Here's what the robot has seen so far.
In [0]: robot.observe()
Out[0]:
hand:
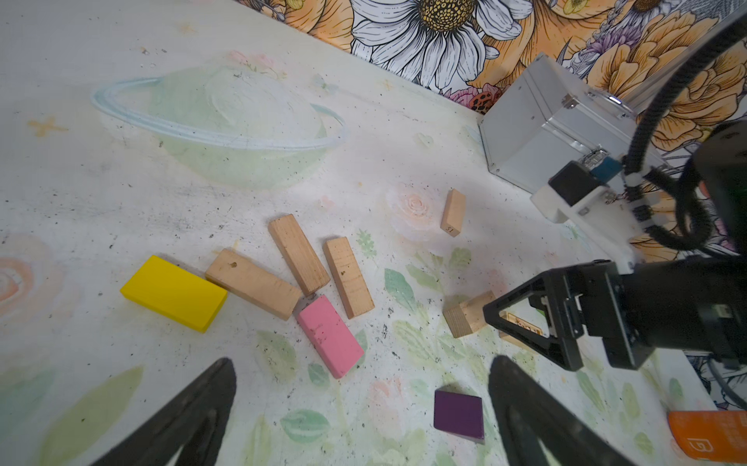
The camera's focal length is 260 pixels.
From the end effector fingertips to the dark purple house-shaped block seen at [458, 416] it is 7.8 in.
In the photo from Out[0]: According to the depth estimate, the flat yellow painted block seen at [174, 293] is 7.6 in from the camera.
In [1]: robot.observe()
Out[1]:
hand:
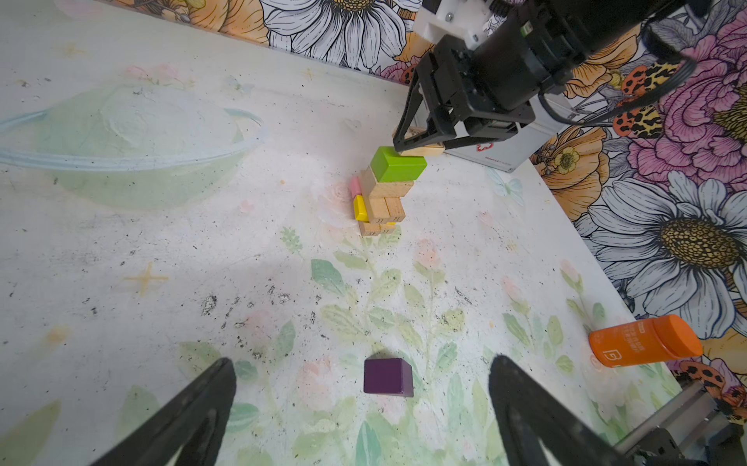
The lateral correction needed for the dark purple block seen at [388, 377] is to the right.
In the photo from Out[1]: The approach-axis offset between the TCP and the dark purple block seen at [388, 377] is 4.3 in.
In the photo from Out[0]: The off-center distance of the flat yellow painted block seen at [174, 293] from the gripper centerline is 5.4 in to the left.
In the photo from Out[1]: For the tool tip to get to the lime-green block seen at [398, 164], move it 1.7 in to the right, 0.3 in up and 9.5 in forward.
